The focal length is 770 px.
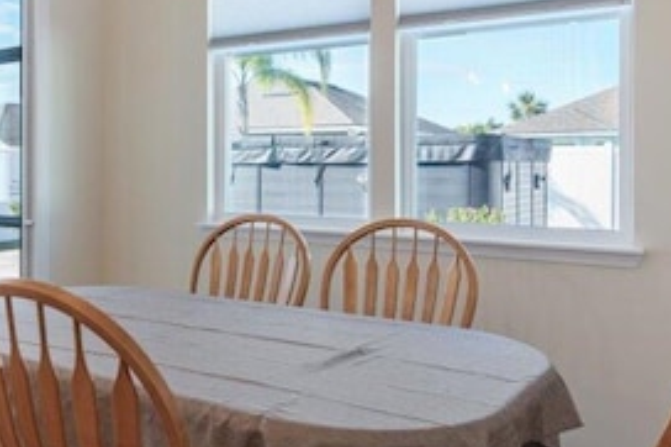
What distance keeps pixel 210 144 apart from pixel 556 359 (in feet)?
5.78

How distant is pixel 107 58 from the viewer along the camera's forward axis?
4.02 meters

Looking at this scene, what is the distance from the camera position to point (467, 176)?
3255 millimetres

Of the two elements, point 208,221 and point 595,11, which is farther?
point 208,221

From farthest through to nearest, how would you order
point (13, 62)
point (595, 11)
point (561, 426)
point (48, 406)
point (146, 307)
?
point (13, 62)
point (595, 11)
point (146, 307)
point (561, 426)
point (48, 406)

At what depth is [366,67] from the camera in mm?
3400

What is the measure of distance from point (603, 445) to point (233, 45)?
2220 millimetres

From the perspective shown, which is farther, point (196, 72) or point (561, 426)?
point (196, 72)

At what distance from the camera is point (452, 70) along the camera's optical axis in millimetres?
3249

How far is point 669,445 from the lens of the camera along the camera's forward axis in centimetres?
140

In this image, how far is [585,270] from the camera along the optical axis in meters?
3.02

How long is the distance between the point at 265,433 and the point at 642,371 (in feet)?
6.22

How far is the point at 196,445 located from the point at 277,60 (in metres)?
2.46

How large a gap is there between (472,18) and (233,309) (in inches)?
60.9

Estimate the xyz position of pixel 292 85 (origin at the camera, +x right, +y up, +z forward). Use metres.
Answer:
(-0.21, 0.65, 3.62)

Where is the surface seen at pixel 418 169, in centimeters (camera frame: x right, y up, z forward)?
(32, 23, 333)

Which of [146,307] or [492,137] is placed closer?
[146,307]

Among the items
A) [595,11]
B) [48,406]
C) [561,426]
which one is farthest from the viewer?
[595,11]

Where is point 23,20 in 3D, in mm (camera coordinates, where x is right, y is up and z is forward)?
(-1567, 1019, 3616)

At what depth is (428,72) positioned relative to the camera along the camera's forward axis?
10.8ft

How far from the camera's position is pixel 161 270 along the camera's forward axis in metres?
3.91

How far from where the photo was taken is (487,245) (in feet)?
10.3

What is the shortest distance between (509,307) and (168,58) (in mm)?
1985
